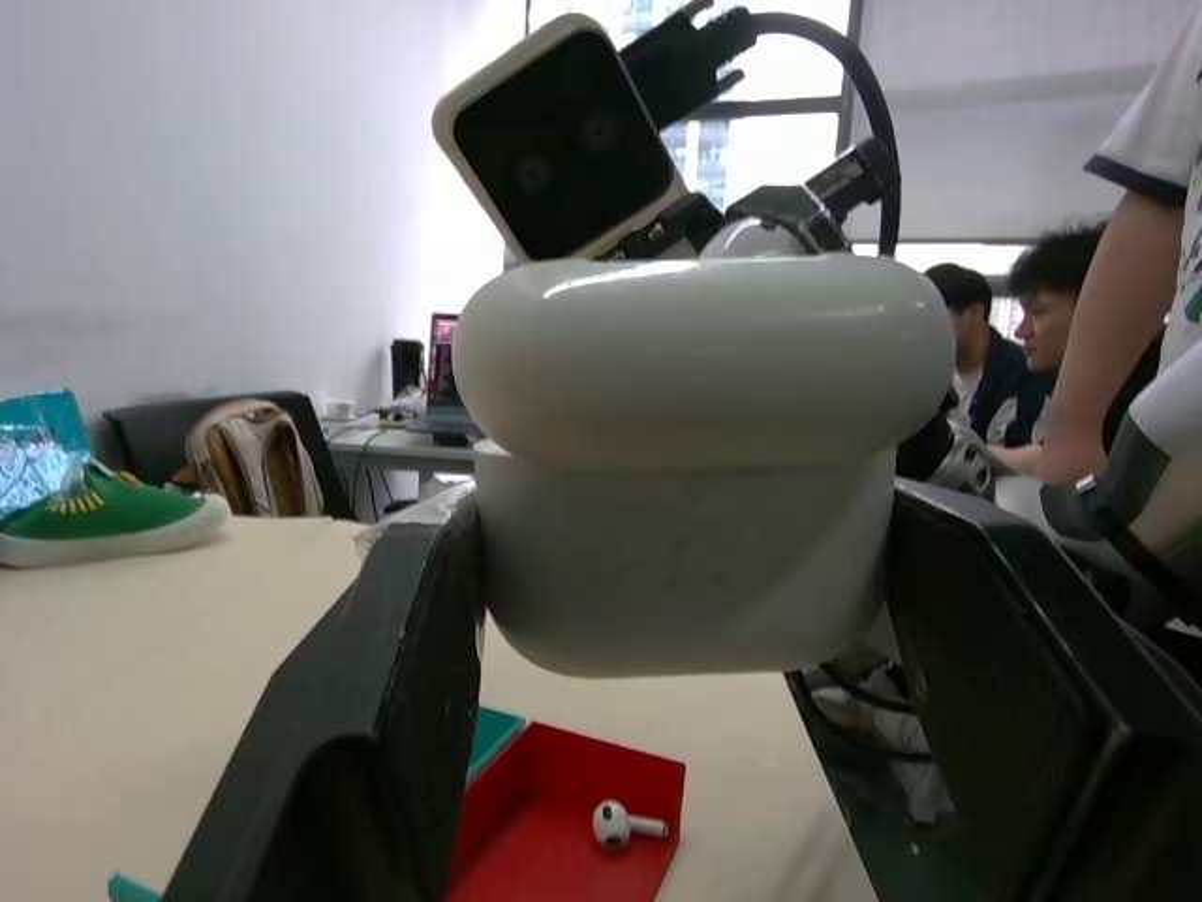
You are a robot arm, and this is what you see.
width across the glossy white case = 5.2 cm
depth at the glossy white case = 8.7 cm
